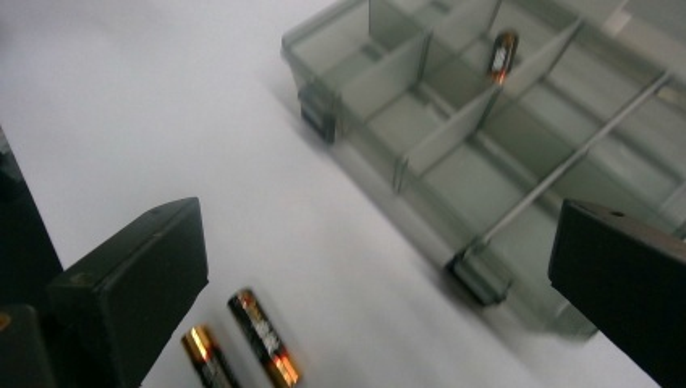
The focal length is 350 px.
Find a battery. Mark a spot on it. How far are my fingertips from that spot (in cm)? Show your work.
Where the fingertips would meet: at (370, 214), depth ≈ 11.2 cm
Battery: at (266, 341), depth ≈ 16.1 cm
Ahead = object depth - fingertip depth = 16.1 - 11.2 = 4.9 cm
Right of the fingertips ≈ -4.4 cm
Down from the fingertips ≈ 6.2 cm
Distance = √(ahead² + right² + down²) = √(4.9² + (-4.4)² + 6.2²) = 9.0 cm
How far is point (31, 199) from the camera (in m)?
0.215
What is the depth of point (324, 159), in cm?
21.0
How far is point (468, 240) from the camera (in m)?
0.147
